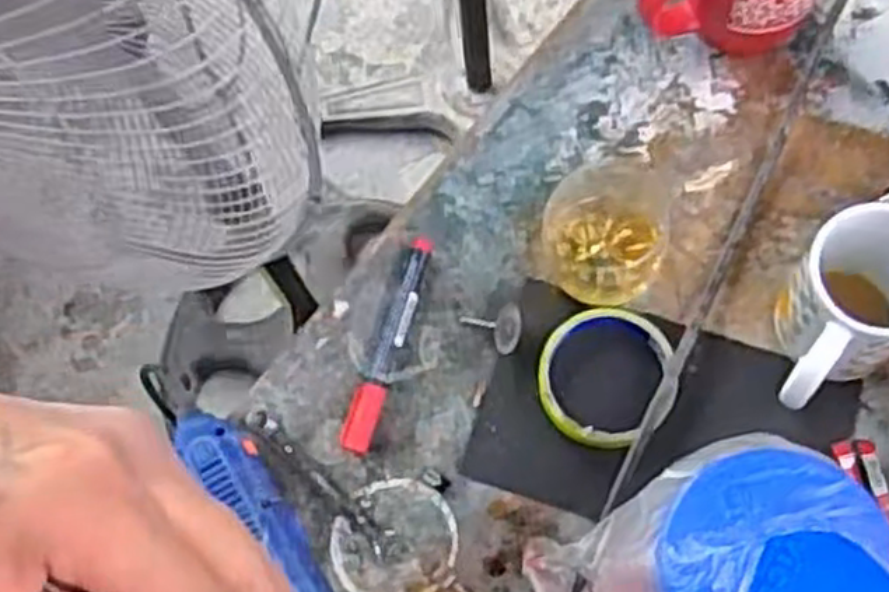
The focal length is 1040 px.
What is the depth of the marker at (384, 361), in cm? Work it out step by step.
Edges: (425, 239), (351, 455)
Actual size across the line of sight ≈ 14.6 cm
Size in pixels = sqrt((425 - 351)^2 + (455 - 239)^2) = 228 px
Depth = focal length * actual size / size in pixels = 1040 * 14.6 / 228 = 66.6 cm
